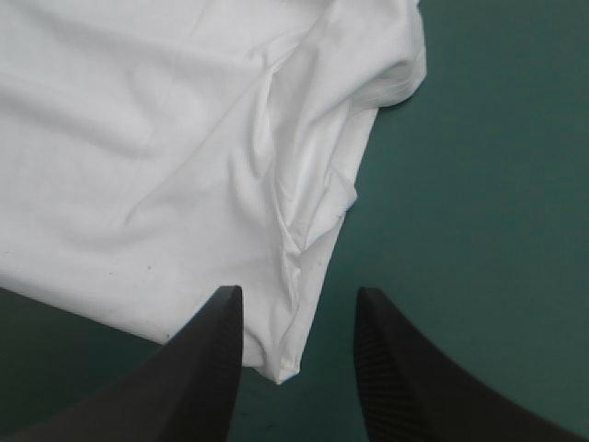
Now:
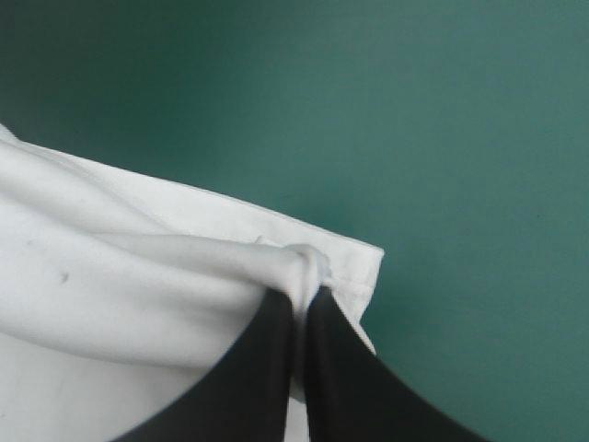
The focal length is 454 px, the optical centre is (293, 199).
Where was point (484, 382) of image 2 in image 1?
[456, 128]
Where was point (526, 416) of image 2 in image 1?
[481, 145]
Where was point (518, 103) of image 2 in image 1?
out of view
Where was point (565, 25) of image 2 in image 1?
out of view
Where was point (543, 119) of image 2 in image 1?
out of view
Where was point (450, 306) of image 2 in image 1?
[436, 88]
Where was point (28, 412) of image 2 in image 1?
[196, 138]
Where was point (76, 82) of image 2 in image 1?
out of view
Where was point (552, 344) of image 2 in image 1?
[495, 107]
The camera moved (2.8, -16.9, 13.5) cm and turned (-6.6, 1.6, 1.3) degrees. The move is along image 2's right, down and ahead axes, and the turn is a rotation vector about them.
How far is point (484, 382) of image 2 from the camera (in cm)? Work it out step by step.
In image 1: (456, 128)
Lens distortion: small
Corrected for the turn = (456, 128) rotated by (6.6, -1.6, -1.3) degrees = (443, 71)
Parallax in y = 71 - 382 = -311 px
Pixels from centre = 71 - 199 = -128 px
Depth = (focal length * move down - pixels from centre * move ahead) / parallax = (454 * (-16.9) - (-128) * 13.5) / (-311) = (-7672.6 - (-1728)) / (-311) = -5944.6 / (-311) = 19.1 cm
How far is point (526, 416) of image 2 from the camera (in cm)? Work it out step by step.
In image 1: (481, 145)
Lens distortion: small
Corrected for the turn = (481, 145) rotated by (6.6, -1.6, -1.3) degrees = (468, 88)
Parallax in y = 88 - 416 = -328 px
Pixels from centre = 88 - 199 = -111 px
Depth = (focal length * move down - pixels from centre * move ahead) / parallax = (454 * (-16.9) - (-111) * 13.5) / (-328) = (-7672.6 - (-1498.5)) / (-328) = -6174.1 / (-328) = 18.8 cm
